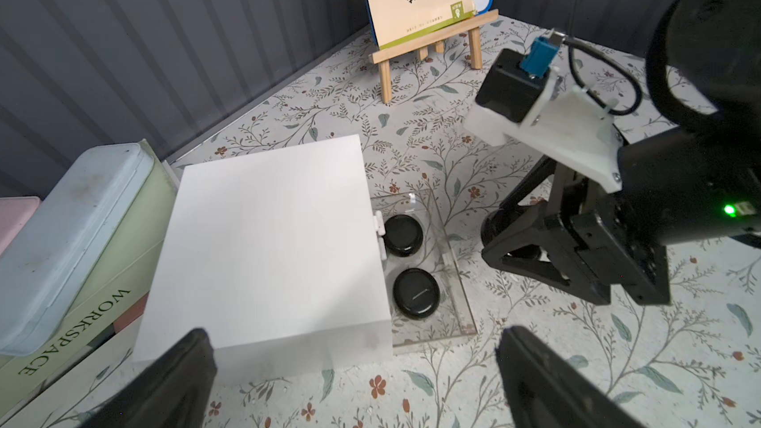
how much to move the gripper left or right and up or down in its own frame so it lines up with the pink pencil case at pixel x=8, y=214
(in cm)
Shift 36.1 cm to the left and 9.0 cm down.
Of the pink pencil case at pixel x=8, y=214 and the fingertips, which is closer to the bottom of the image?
The fingertips are nearer the bottom of the image than the pink pencil case at pixel x=8, y=214.
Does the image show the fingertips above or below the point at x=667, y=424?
In the image, the fingertips are above the point at x=667, y=424.
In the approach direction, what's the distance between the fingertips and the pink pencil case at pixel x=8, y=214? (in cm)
19.9 cm ahead.
